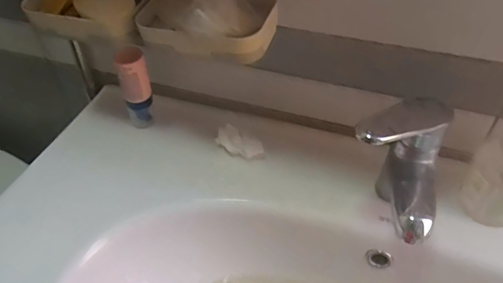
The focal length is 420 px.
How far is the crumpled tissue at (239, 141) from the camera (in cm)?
50.8
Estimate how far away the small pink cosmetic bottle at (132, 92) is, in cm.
51.5
